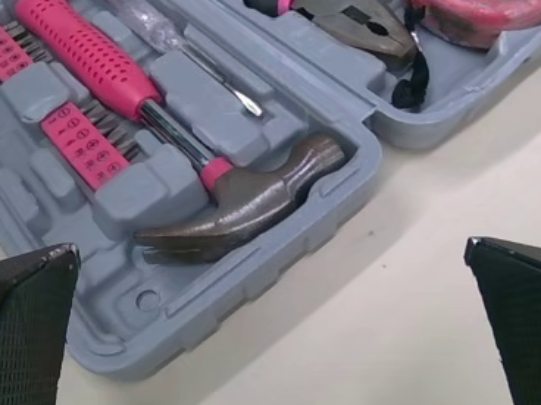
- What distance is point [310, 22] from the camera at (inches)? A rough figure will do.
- Roughly 9 in
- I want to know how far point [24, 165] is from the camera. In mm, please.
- Roughly 218 mm
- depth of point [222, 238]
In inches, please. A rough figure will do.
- Roughly 7 in
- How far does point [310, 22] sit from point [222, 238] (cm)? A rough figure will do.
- Roughly 10 cm
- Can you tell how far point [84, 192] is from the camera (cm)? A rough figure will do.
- Roughly 21 cm
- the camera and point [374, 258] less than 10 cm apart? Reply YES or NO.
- NO
